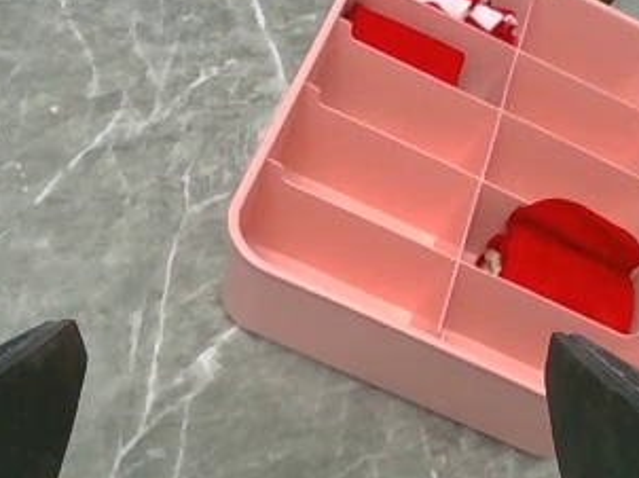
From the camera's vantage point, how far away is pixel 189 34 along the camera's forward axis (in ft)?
1.82

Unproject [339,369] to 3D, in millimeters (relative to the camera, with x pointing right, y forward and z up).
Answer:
(11, 450, -71)

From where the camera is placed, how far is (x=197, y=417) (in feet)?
1.39

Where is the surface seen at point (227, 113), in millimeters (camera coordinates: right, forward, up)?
(-58, 531, 80)

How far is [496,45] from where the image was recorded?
537 millimetres

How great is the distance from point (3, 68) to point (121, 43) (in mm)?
75

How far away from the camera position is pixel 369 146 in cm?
47.6

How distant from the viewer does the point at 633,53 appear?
57.5 centimetres

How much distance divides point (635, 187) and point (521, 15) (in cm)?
14.9

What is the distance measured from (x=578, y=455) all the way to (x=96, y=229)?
37.6 centimetres

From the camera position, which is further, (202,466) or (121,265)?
(121,265)

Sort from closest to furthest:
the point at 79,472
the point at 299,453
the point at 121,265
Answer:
1. the point at 79,472
2. the point at 299,453
3. the point at 121,265

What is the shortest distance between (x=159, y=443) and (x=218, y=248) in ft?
0.39

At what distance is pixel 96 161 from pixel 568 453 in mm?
400

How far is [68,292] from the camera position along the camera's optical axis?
439mm

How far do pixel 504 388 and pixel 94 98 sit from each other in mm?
297

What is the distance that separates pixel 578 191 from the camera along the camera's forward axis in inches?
20.79

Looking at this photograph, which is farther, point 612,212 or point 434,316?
point 612,212

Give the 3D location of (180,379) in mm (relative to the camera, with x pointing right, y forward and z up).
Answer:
(-72, 432, -73)

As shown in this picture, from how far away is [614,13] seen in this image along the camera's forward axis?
560 mm

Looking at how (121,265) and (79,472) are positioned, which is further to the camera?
(121,265)

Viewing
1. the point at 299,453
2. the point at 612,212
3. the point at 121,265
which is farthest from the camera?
the point at 612,212

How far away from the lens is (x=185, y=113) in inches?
20.53
